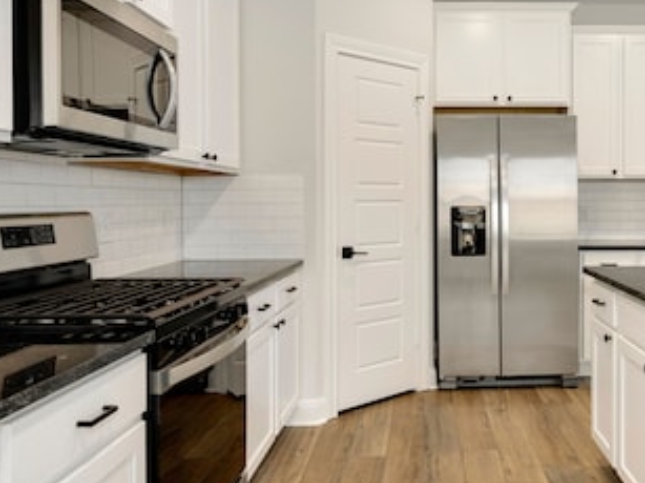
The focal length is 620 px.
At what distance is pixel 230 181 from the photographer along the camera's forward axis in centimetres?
357

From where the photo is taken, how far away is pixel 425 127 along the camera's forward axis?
386cm

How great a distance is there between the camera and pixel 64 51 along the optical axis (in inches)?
63.8

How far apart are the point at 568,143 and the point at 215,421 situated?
280cm

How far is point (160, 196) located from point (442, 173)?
64.6 inches

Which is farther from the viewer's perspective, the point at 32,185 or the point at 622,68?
the point at 622,68

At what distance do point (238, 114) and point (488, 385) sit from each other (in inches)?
90.3

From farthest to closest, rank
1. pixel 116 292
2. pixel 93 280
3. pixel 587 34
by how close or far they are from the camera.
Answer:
1. pixel 587 34
2. pixel 93 280
3. pixel 116 292

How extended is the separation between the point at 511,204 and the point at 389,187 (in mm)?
799

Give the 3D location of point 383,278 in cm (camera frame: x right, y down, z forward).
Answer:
(39, 21, 371)

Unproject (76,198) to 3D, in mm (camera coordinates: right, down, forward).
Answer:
(-895, -173, 2555)

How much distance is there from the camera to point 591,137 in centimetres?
416

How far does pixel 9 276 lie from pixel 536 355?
298 centimetres

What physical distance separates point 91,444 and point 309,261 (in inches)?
85.8

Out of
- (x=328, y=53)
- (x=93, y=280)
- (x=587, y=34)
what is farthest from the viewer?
(x=587, y=34)

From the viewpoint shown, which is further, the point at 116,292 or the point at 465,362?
the point at 465,362

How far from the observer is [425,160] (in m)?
3.85

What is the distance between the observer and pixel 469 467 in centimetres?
279

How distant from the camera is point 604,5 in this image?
4435mm

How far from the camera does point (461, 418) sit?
3413mm

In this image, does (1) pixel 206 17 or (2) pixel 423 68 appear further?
(2) pixel 423 68

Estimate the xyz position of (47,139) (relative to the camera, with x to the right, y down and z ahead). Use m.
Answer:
(-0.66, -0.26, 1.68)

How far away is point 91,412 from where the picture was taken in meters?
1.37
